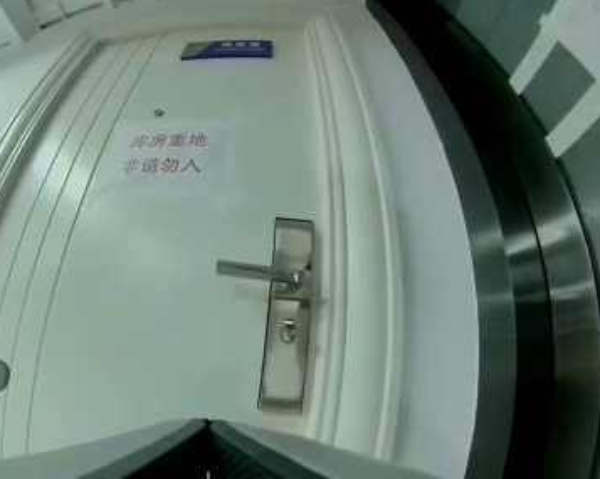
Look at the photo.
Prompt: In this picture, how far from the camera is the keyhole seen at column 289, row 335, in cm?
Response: 39.1 cm

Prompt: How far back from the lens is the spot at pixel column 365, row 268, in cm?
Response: 42.8 cm

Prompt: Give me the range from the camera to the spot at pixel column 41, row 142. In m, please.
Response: 0.501 m

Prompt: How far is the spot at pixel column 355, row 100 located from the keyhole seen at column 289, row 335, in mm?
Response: 550 mm

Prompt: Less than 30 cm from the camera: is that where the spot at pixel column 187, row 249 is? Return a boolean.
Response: false

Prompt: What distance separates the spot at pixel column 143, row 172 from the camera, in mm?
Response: 490 mm

